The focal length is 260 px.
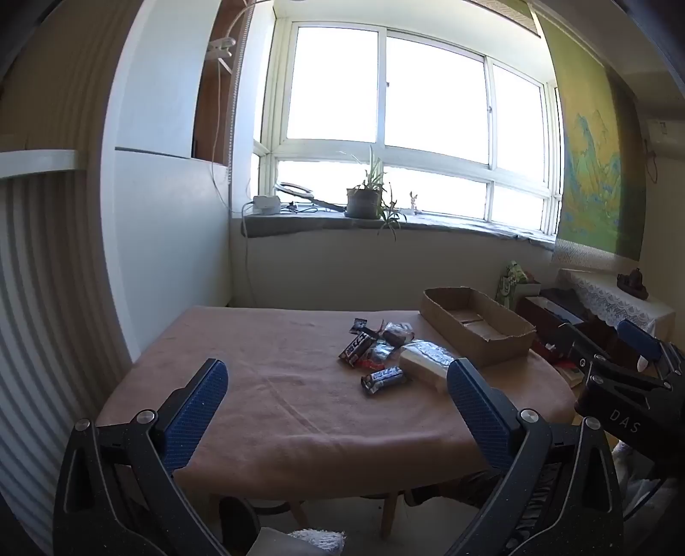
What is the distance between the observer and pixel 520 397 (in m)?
0.329

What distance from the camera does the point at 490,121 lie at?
147.4cm

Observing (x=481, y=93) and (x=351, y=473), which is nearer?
(x=351, y=473)

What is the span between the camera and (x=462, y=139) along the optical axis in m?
1.548

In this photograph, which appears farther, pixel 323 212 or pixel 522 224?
pixel 522 224

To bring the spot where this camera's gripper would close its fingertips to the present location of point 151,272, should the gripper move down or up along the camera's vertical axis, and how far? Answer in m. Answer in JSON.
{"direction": "up", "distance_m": 0.058}

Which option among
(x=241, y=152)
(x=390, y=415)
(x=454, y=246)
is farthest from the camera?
(x=454, y=246)

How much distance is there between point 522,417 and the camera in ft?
0.205

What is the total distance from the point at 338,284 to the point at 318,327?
473mm

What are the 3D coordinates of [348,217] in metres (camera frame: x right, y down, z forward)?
(0.041, -0.255, 0.988)

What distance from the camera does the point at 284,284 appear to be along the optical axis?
3.300 ft

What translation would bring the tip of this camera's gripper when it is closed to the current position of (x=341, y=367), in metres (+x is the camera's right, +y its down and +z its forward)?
(0.007, 0.107, 0.304)

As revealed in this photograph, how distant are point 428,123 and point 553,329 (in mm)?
1497

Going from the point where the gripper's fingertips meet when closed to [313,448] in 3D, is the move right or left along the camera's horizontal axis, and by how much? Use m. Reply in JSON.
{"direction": "left", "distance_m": 0.028}

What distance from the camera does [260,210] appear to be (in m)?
0.982

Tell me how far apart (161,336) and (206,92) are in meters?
0.860

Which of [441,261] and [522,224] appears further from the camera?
[522,224]

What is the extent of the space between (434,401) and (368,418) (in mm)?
106

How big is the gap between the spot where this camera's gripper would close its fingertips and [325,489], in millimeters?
229

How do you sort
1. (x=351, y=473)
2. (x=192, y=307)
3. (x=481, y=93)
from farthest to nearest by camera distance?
(x=481, y=93), (x=192, y=307), (x=351, y=473)

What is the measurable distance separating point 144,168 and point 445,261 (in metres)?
1.050

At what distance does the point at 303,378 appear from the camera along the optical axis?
396mm

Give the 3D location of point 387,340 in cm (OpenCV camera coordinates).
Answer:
(9.3, 10.5, 48.0)

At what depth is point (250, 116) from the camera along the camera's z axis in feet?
3.011

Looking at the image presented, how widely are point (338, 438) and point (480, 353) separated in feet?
0.928

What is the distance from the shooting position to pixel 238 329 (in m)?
0.526

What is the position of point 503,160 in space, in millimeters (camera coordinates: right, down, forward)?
(1284, -961, 1592)
